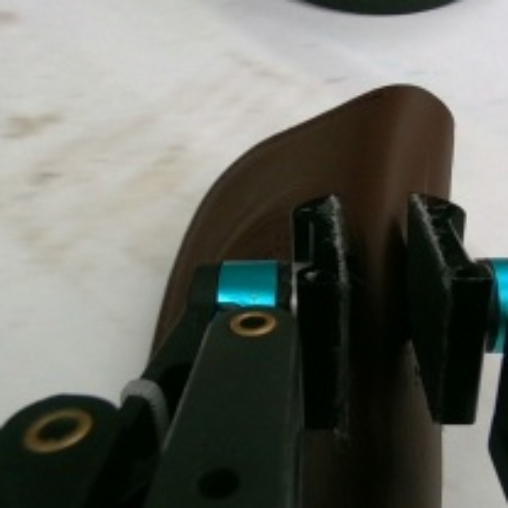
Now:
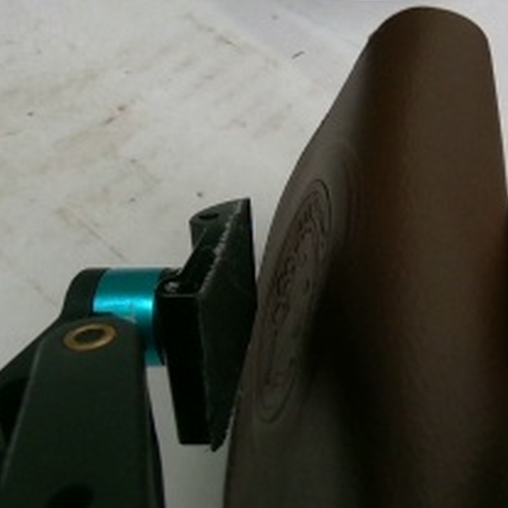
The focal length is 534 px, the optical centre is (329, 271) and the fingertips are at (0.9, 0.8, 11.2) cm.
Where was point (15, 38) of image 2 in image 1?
[83, 91]
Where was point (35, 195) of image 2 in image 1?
[109, 235]
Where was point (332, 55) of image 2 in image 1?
[367, 77]
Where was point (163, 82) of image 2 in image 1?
[213, 119]
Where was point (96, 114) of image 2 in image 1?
[156, 155]
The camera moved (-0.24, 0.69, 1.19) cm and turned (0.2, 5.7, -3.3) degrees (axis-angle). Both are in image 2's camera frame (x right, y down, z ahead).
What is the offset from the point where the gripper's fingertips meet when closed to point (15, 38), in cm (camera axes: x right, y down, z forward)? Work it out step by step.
Match in image 1: (83, 91)
Lens distortion: small
Corrected for the turn = (83, 91) rotated by (-0.2, -5.7, 3.3) degrees = (27, 68)
Parallax in y = 68 - 38 = 30 px
Pixels from centre = 68 - 271 = -203 px
Depth = (focal length * move down - pixels from centre * move ahead) / parallax = (534 * 0.69 - (-203) * 1.19) / 30 = (368.46 - (-241.57)) / 30 = 610.03 / 30 = 20.3 cm
Right of the camera ≈ -12.0 cm
Down from the camera ≈ -9.0 cm
From the fingertips = (right, down, depth) - fingertips = (-12.0, -9.0, 20.3) - (0.9, 0.8, 11.2) = (-12.9, -9.8, 9.1) cm
Between the fingers? no
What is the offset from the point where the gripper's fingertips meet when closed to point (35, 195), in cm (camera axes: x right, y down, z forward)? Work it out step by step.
Match in image 1: (109, 235)
Lens distortion: small
Corrected for the turn = (109, 235) rotated by (-0.2, -5.7, 3.3) degrees = (47, 220)
Parallax in y = 220 - 195 = 25 px
Pixels from centre = 220 - 271 = -51 px
Depth = (focal length * move down - pixels from centre * move ahead) / parallax = (534 * 0.69 - (-51) * 1.19) / 25 = (368.46 - (-60.69)) / 25 = 429.15 / 25 = 17.2 cm
Right of the camera = (x - centre x) * depth / focal length = (35 - 329) * 17.2 / 534 = -9.5 cm
Down from the camera = (y - centre y) * depth / focal length = (195 - 271) * 17.2 / 534 = -2.4 cm
From the fingertips = (right, down, depth) - fingertips = (-9.5, -2.4, 17.2) - (0.9, 0.8, 11.2) = (-10.4, -3.2, 6.0) cm
Between the fingers? no
